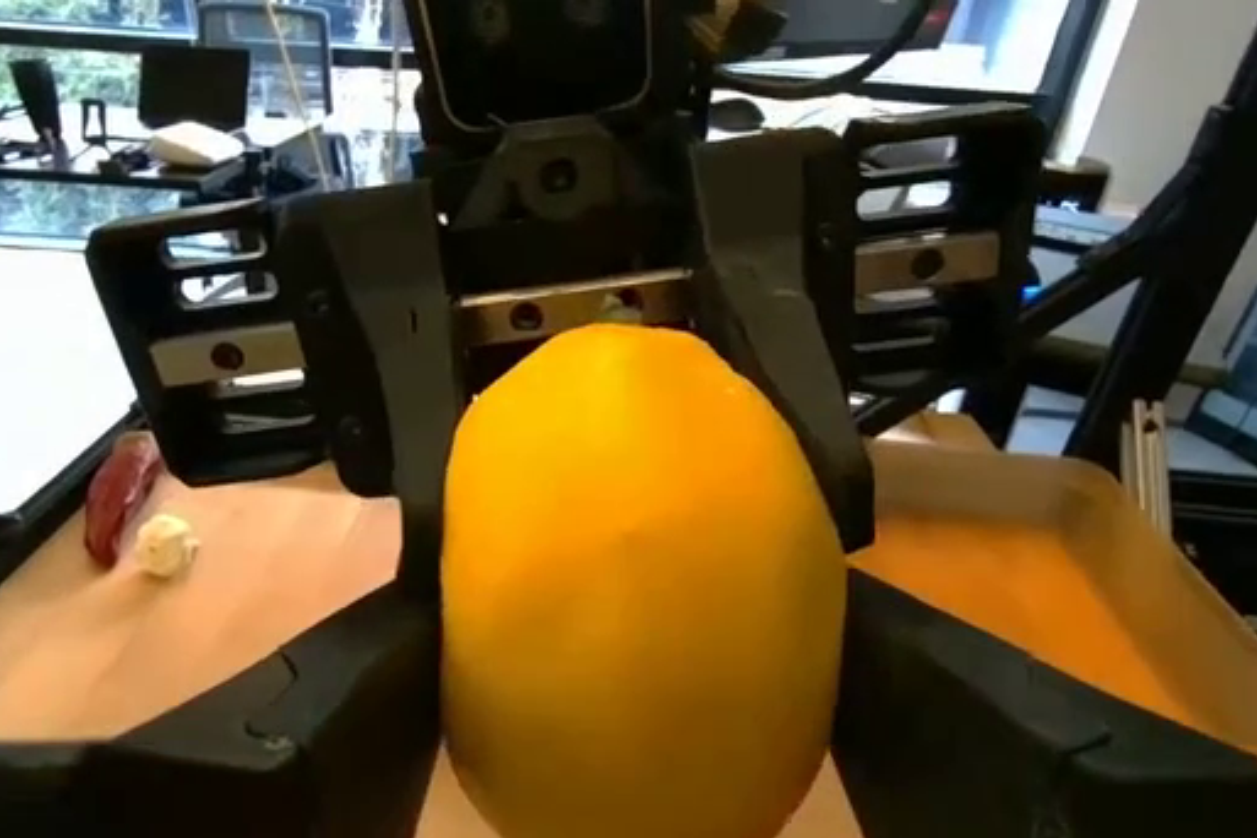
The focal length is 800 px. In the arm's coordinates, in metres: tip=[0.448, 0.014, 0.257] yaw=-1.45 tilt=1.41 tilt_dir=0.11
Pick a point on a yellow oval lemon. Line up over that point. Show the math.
Yellow oval lemon: pixel (645, 559)
Going straight down, the gripper lands at: (636, 587)
Offset right in the picture: about -0.003 m
Offset up in the picture: about -0.025 m (measured parallel to the ground, though from here the point appears above the landing spot)
Picture right, in the arm's axes = (cos(yaw), sin(yaw)) = (cos(-1.45), sin(-1.45)) = (0.121, -0.993)
Picture up, in the arm's axes = (-sin(yaw), cos(yaw)) = (0.993, 0.121)
Move = offset right * picture right + offset up * picture up = -0.003 * (0.121, -0.993) + (-0.025) * (0.993, 0.121) = (-0.025, 0.000) m
Goal = tip + move = (0.448, 0.014) + (-0.025, 0.000) = (0.423, 0.014) m
Length of the move = sqrt((-0.025)^2 + 0.000^2) = 0.025 m
Lined up already (within 0.02 m)? 0.025 >= 0.02, so no
